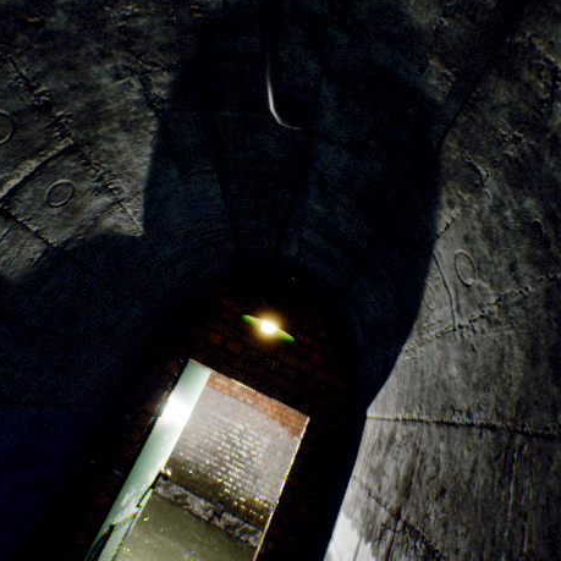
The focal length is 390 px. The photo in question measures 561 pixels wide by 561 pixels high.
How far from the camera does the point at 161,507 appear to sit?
6983 millimetres

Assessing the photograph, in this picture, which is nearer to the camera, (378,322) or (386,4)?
(386,4)

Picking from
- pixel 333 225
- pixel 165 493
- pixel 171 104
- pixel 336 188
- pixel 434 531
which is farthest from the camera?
pixel 165 493

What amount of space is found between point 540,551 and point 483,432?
351mm

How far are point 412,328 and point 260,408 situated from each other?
20.9ft

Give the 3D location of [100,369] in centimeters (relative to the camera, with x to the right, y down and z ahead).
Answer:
(-117, 56, 265)

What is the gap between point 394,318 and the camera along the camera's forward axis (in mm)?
2077

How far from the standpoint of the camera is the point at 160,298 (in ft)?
9.70

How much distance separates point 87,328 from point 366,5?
2.09 m

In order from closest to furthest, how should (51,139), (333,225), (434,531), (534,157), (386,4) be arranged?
(534,157) → (386,4) → (434,531) → (51,139) → (333,225)

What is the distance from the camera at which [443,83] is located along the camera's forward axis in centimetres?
99

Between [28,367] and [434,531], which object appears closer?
[434,531]

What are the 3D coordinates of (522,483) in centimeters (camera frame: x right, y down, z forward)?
(52, 43, 89)

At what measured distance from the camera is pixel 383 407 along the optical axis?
2.23 metres

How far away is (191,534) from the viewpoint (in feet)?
22.1

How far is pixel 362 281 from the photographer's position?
2.38m

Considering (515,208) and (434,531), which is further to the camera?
(434,531)

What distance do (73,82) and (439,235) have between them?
133 cm

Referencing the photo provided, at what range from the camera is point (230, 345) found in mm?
3279

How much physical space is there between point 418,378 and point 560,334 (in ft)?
3.04

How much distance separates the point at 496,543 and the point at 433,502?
38 centimetres

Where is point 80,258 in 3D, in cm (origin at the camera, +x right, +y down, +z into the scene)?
(-95, -12, 187)

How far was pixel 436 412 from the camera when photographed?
146 cm
